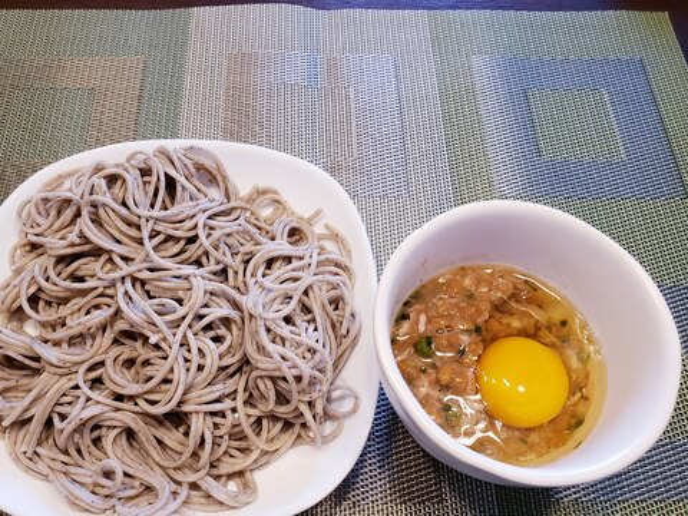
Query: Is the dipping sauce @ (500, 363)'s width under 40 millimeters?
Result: nope
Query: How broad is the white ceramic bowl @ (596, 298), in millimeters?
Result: 122 millimeters
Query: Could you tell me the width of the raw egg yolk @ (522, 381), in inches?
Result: 1.6 inches
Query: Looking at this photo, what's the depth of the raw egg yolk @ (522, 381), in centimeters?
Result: 41.5 centimeters
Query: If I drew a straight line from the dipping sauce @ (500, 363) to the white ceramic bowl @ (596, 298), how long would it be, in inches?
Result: 1.9 inches
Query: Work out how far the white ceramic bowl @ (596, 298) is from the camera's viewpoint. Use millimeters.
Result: 410 millimeters
